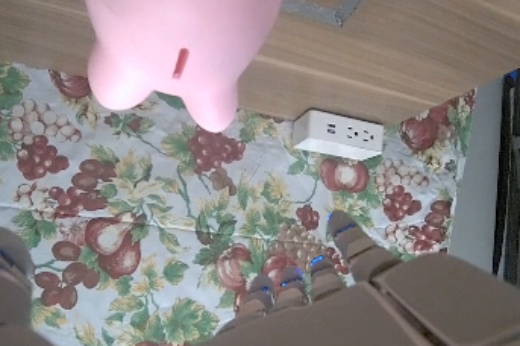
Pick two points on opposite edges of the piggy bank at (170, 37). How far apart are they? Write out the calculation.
Real size ≈ 9.7 cm
Endpoints: (96, 37), (266, 37)
Size in pixels = 266 - 96 = 170 px
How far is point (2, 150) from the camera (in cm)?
47.0
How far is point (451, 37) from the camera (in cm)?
33.1
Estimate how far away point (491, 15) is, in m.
0.297
